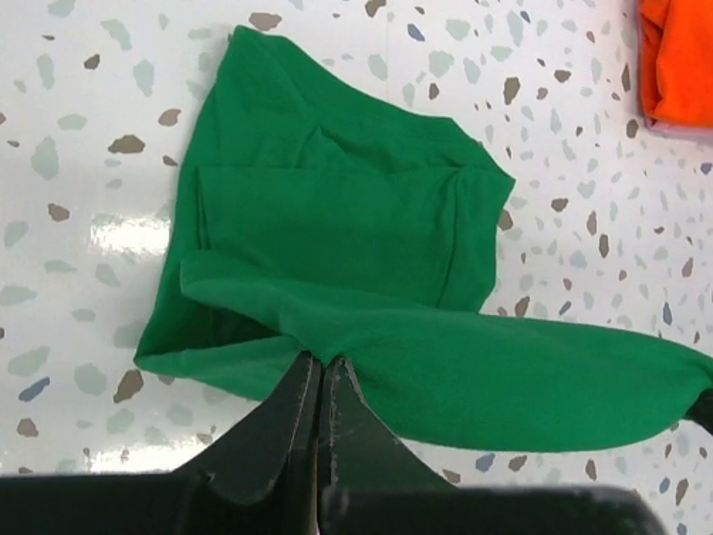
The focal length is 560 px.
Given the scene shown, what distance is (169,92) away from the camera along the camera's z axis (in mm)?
319

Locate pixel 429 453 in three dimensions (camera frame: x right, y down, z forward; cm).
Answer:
(5.2, 13.2, 39.0)

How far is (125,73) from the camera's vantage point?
309mm

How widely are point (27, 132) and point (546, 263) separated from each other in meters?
0.366

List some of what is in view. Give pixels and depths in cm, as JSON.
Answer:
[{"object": "green shirt", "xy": [345, 256], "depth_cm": 35.6}]

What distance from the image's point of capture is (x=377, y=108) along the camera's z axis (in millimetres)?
373

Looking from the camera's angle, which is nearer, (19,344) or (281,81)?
(19,344)

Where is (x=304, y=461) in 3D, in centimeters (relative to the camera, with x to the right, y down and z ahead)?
(-0.8, 2.9, 8.1)

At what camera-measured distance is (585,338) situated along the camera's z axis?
0.206 metres

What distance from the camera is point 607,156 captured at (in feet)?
1.569

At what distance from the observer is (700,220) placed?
0.535 m

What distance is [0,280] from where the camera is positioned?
0.279 m

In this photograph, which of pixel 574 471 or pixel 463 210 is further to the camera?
pixel 574 471

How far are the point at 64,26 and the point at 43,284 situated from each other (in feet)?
0.457

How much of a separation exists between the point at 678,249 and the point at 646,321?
0.267 ft

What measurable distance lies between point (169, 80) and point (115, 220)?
8.8 centimetres

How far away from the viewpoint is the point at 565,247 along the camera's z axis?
1.489ft
